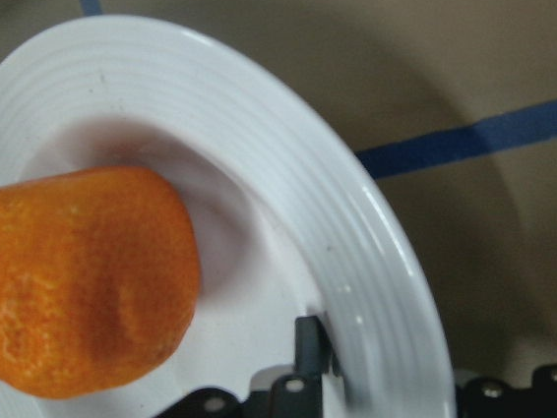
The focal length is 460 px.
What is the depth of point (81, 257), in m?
0.13
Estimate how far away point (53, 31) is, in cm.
14.7
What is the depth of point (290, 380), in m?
0.11
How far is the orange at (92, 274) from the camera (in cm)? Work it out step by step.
Real size ≈ 7.1 cm
Opposite edges: (92, 169), (92, 391)
Size in the image = 391 − 169 = 222 px
Depth = focal length × real size / size in the image = 460 × 7.1 / 222 = 14.7 cm
